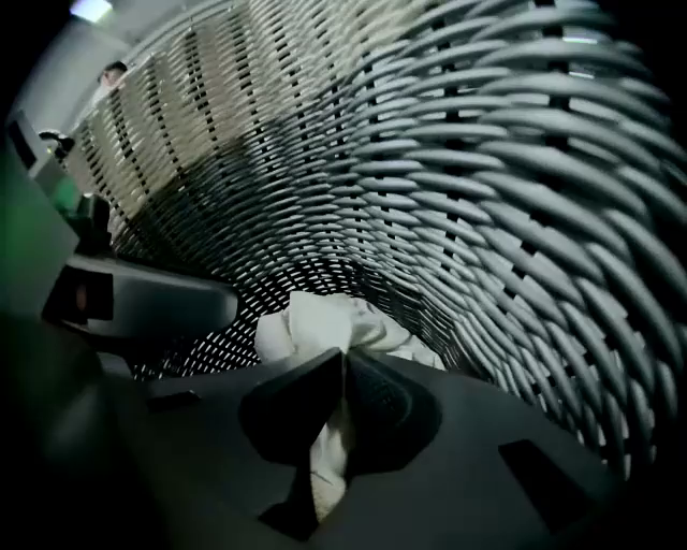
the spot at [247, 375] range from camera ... 0.067m
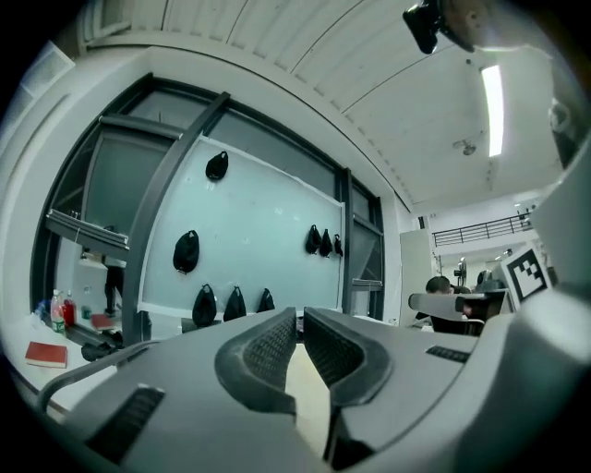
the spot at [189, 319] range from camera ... 0.648m
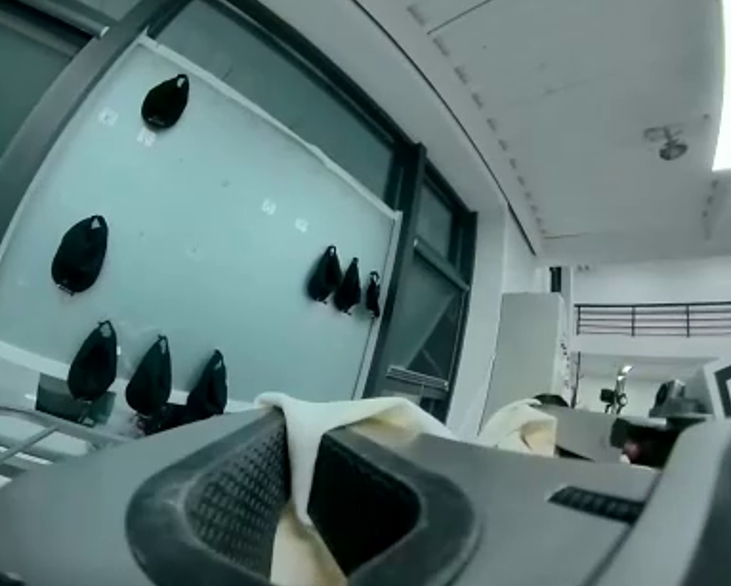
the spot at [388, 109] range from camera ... 1.599m
